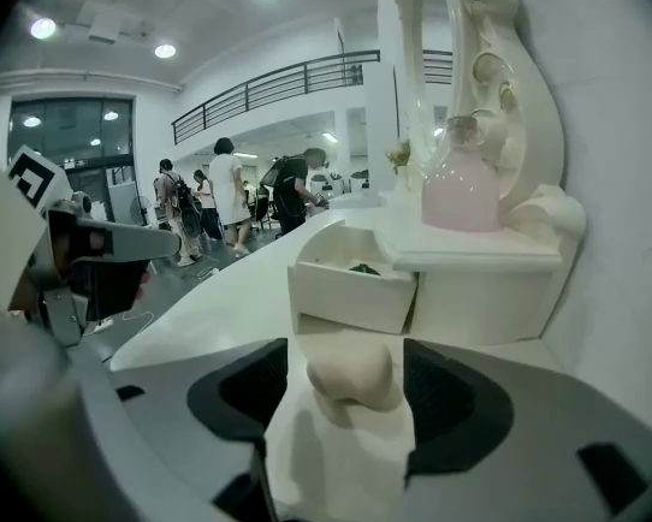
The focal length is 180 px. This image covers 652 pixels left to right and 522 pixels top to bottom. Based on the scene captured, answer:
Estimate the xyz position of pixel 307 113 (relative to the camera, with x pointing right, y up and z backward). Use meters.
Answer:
(-0.429, 2.893, -2.972)

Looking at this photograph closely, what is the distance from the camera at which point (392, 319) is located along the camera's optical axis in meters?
0.145

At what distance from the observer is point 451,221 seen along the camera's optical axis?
0.433ft

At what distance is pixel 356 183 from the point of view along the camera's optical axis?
8.603 feet

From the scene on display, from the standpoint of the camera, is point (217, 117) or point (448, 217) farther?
point (217, 117)

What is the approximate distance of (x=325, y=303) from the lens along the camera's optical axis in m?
0.161

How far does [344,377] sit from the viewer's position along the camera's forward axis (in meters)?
0.095

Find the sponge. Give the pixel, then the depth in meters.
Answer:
(349, 380), 0.093 meters

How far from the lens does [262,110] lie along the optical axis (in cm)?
314.2

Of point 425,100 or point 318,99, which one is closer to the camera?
point 425,100

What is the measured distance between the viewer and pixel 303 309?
0.172m

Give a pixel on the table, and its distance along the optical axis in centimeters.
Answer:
[220, 308], 22.0 centimeters

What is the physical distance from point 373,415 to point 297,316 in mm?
104

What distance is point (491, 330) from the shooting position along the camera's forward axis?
0.108 meters

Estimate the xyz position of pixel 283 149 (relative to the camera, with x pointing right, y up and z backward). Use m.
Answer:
(-1.140, 2.826, -4.164)

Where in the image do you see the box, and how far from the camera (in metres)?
(351, 296), 0.149 metres

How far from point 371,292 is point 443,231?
80 mm

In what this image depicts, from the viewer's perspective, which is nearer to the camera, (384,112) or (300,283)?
(300,283)

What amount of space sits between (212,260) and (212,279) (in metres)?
2.787

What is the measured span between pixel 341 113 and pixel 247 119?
7.051ft
